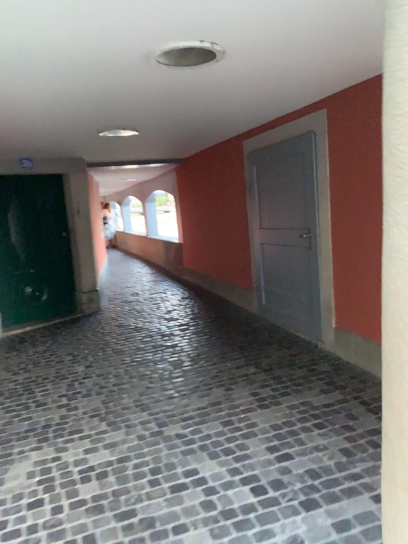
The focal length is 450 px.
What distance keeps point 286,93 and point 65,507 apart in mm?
2994

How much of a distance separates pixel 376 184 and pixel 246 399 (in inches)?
69.2

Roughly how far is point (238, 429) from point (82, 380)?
1543 millimetres

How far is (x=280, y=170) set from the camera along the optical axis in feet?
14.6

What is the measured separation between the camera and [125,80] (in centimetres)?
262

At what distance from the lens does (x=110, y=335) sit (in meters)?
4.88

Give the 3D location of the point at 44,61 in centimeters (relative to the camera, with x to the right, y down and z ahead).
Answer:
(-77, -100, 220)

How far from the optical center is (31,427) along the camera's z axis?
9.91 feet

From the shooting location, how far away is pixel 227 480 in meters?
2.30

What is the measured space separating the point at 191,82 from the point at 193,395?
215cm

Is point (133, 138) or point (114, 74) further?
point (133, 138)

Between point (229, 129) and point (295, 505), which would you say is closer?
point (295, 505)

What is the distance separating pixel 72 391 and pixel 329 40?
117 inches

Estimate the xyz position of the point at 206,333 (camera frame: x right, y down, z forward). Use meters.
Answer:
(0.03, 0.71, 4.71)

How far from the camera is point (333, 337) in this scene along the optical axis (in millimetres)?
3992

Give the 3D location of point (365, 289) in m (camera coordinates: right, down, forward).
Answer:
(1.23, 0.17, 3.41)

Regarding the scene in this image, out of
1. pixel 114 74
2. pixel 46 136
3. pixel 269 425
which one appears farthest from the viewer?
pixel 46 136

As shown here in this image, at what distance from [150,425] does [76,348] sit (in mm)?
1893

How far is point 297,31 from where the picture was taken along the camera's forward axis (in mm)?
2146

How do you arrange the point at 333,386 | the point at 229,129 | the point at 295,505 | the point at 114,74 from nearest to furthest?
the point at 295,505 < the point at 114,74 < the point at 333,386 < the point at 229,129

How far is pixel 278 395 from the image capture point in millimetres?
3203

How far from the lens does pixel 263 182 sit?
15.9 ft

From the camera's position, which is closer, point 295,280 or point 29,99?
point 29,99
